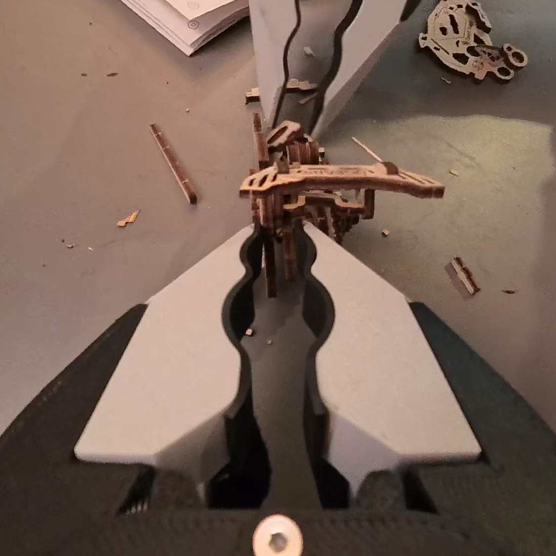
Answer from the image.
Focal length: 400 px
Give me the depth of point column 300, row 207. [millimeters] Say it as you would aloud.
one hundred forty-one millimetres
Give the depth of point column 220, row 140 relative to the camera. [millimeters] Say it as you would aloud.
two hundred ten millimetres
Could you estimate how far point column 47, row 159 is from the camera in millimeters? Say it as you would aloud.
one hundred ninety-seven millimetres
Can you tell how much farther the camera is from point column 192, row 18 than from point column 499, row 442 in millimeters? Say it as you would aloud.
one hundred forty-nine millimetres
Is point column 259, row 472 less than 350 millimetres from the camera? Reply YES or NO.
YES
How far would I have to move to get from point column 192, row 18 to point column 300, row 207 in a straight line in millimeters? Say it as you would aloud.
one hundred forty-nine millimetres
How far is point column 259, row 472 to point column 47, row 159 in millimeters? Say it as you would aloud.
one hundred seventy-six millimetres
